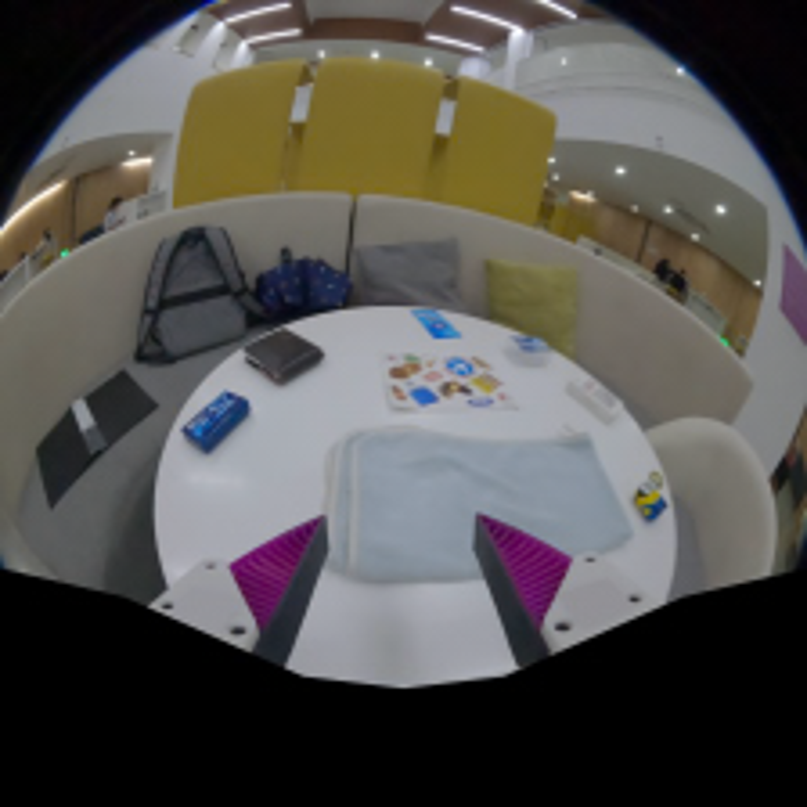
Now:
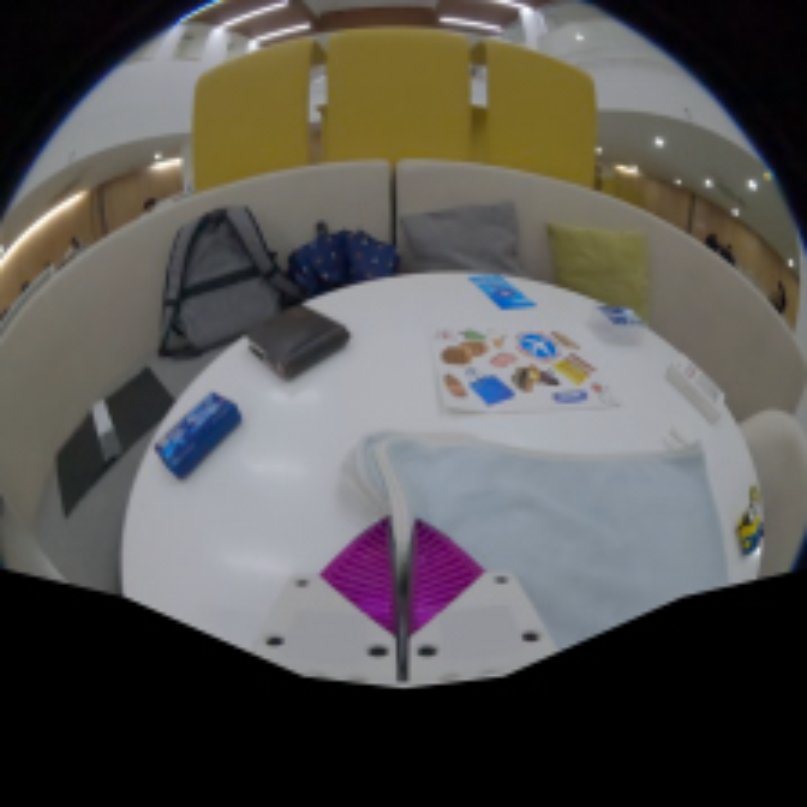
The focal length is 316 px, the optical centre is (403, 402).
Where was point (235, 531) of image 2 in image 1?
[256, 484]
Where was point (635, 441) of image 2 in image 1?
[529, 432]
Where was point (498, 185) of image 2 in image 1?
[446, 223]
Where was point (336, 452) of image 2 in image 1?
[321, 433]
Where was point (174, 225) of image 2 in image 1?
[156, 237]
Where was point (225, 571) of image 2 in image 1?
[250, 510]
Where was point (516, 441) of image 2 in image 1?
[440, 429]
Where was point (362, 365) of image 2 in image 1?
[333, 377]
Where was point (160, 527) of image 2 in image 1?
[191, 488]
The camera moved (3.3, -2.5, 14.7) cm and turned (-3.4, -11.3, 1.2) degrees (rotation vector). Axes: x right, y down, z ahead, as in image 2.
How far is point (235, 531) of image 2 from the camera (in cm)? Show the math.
Same point in image 1: (256, 484)
Lens distortion: too large to triangulate
Estimated depth ≈ 20.6 cm
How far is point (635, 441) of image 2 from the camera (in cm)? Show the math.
Same point in image 1: (529, 432)
Lens distortion: too large to triangulate
Estimated depth ≈ 26.9 cm
